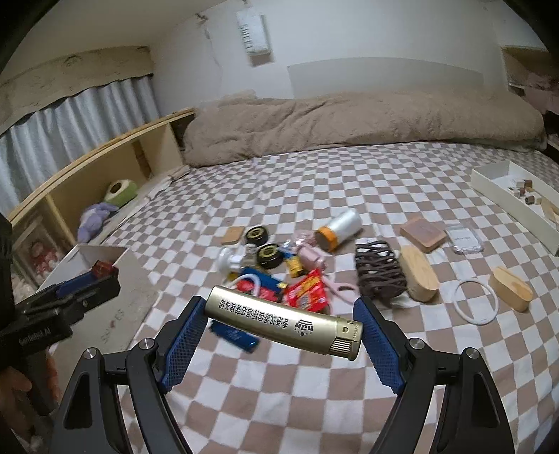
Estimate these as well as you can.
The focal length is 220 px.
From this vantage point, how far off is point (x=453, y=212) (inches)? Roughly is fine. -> 14
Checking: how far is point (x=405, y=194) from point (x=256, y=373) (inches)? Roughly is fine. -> 18
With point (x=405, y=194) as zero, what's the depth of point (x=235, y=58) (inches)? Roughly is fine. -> 19
